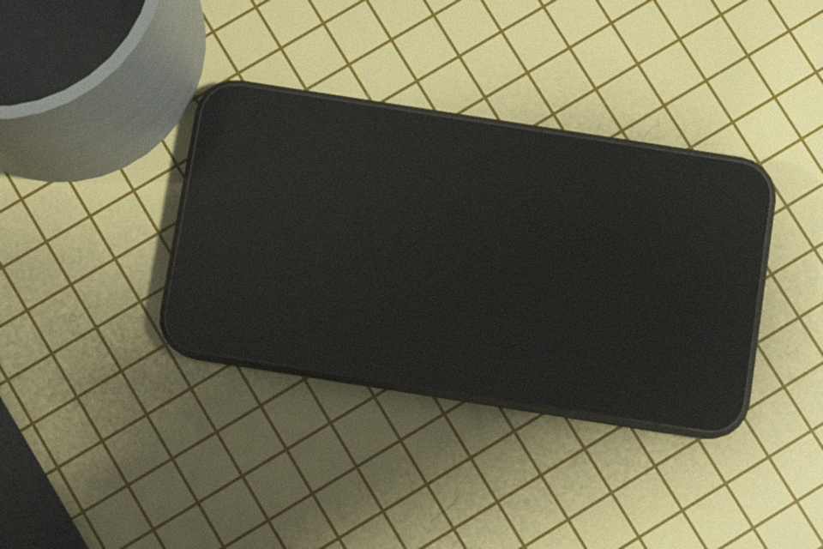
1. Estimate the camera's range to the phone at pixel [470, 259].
450 millimeters
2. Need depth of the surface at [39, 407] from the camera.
453 millimeters
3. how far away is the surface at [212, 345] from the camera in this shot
447 millimeters
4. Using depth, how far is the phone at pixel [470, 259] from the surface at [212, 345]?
72 millimeters
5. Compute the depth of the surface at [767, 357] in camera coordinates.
455 millimeters
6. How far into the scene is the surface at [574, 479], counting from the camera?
451 millimeters
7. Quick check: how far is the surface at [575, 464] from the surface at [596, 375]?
25 millimeters
